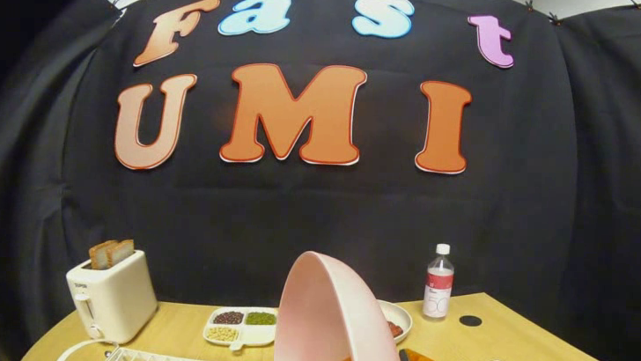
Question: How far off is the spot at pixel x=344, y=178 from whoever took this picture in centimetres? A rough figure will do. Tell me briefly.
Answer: Close to 70 cm.

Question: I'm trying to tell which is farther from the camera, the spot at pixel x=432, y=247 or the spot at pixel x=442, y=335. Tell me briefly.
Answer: Farther: the spot at pixel x=432, y=247

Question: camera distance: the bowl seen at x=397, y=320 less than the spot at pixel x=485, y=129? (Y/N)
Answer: Y.

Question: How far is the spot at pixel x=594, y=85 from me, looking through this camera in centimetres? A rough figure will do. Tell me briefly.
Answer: Roughly 61 cm.

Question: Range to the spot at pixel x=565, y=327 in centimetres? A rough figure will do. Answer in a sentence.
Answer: I'd say 58 cm.

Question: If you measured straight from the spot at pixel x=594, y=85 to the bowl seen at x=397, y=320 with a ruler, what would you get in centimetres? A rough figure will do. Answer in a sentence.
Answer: I get 109 cm.

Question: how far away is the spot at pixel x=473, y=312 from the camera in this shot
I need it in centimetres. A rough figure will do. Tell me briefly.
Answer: Roughly 53 cm from the viewpoint.

